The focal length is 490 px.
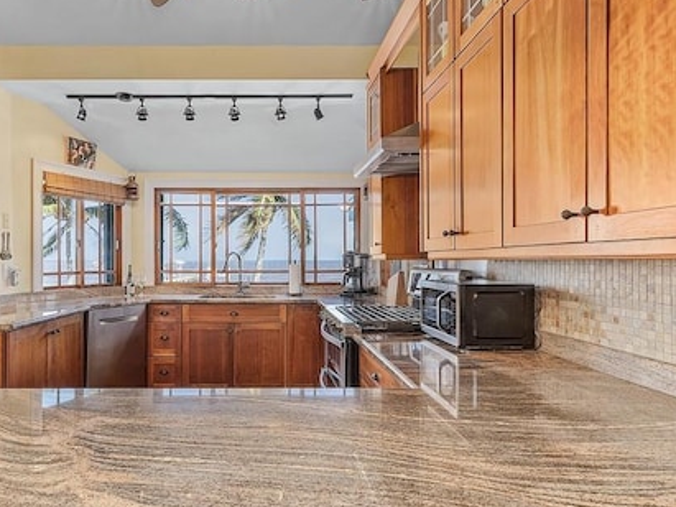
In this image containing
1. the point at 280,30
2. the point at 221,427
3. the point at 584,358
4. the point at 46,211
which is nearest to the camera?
the point at 221,427

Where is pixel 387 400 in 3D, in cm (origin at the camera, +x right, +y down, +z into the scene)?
(10, 32, 108)

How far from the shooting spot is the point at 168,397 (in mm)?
1081

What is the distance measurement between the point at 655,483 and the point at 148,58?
10.7 feet

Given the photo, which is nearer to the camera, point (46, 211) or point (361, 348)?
point (361, 348)

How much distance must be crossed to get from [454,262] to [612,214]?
1.87 m

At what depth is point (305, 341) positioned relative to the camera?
13.7 ft

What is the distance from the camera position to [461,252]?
1.82 meters

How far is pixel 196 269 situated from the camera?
4.83 meters

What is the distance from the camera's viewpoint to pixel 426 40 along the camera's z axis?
219 centimetres

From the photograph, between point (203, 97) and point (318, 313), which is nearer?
point (203, 97)

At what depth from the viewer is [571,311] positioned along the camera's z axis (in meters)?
1.69

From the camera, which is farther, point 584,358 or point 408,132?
point 408,132

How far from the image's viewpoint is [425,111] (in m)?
2.20

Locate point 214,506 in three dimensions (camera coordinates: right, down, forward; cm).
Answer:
(-15, 31, 58)

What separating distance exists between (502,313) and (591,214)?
2.67 feet

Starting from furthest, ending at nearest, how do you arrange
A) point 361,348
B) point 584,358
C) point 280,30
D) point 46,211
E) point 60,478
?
point 46,211 → point 280,30 → point 361,348 → point 584,358 → point 60,478

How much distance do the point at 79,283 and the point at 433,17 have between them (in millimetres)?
3503

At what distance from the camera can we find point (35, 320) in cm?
267

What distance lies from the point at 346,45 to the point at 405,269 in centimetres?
165

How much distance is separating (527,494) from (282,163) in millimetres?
4301

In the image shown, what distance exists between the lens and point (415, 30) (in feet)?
7.95

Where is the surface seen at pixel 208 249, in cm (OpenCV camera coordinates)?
(-133, -4, 487)
